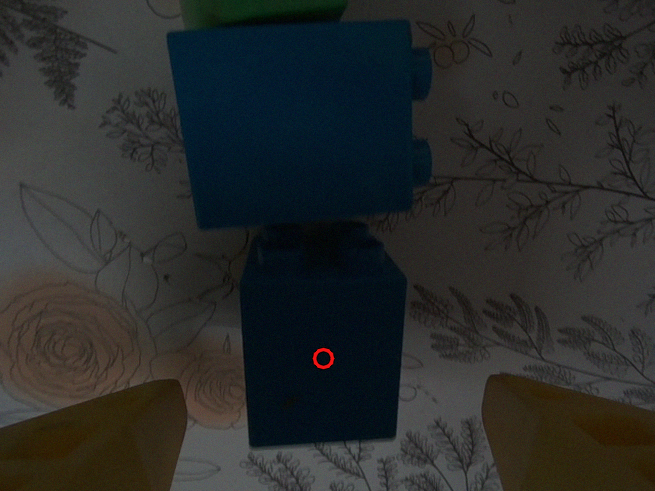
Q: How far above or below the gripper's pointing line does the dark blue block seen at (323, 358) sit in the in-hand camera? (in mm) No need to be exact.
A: 18mm up
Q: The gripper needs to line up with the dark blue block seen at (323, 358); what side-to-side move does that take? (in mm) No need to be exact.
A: 3mm left
